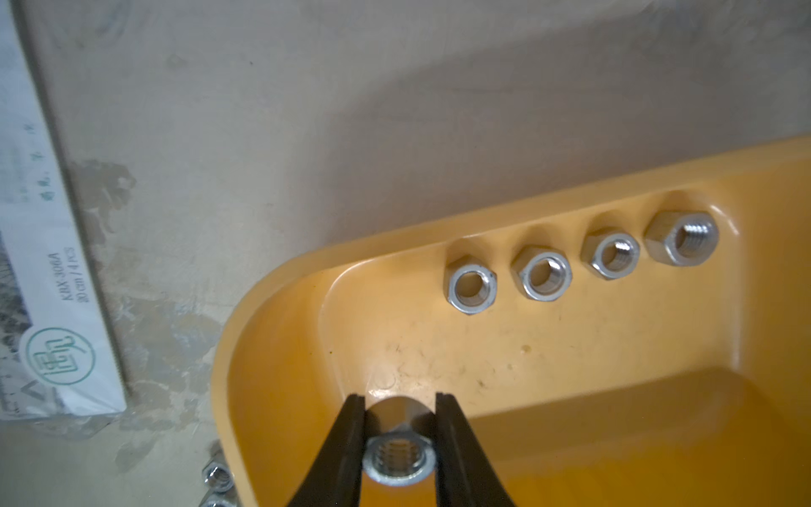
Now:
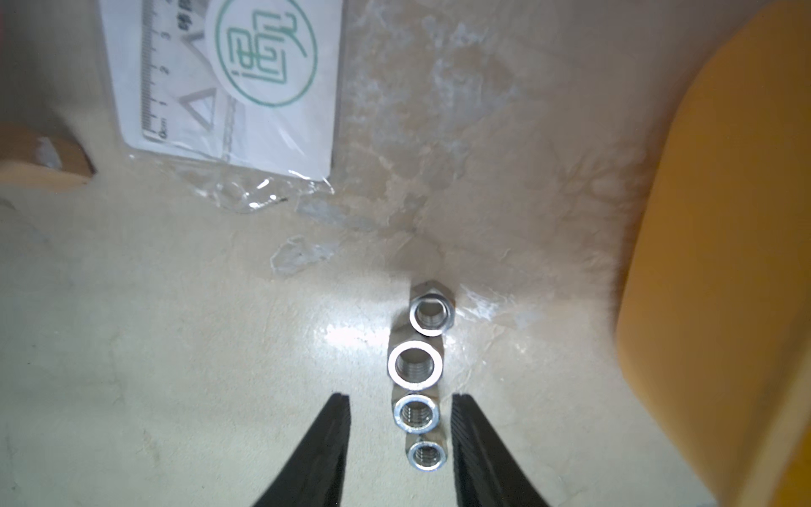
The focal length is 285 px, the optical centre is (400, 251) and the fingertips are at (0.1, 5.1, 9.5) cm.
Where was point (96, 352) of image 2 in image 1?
out of view
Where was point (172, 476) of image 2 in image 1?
out of view
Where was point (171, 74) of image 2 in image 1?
[12, 377]
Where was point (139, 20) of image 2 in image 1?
out of view
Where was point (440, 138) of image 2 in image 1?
[191, 365]
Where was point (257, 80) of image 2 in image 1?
[60, 373]
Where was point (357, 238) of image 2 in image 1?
[164, 434]
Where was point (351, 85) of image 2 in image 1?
[126, 350]
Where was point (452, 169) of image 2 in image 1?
[205, 379]
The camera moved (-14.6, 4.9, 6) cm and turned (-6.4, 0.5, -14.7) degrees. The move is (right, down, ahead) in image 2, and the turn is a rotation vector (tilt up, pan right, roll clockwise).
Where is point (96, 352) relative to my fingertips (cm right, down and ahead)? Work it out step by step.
In image 1: out of view, so can't triangulate
Depth: about 14.4 cm
Right of the camera: about -15.4 cm
Down from the camera: about 4.8 cm
Offset = (right, down, depth) - fingertips = (-15.4, 4.8, 14.4) - (0.1, 5.1, 9.5) = (-15.5, -0.3, 4.9) cm
Between the fingers? no
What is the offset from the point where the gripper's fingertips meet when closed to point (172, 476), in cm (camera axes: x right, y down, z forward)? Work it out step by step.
In image 1: out of view, so can't triangulate
Depth: about 16.6 cm
Right of the camera: about -13.4 cm
Down from the camera: about 12.3 cm
Offset = (right, down, depth) - fingertips = (-13.4, 12.3, 16.6) - (0.1, 5.1, 9.5) = (-13.5, 7.2, 7.1) cm
Between the fingers? no
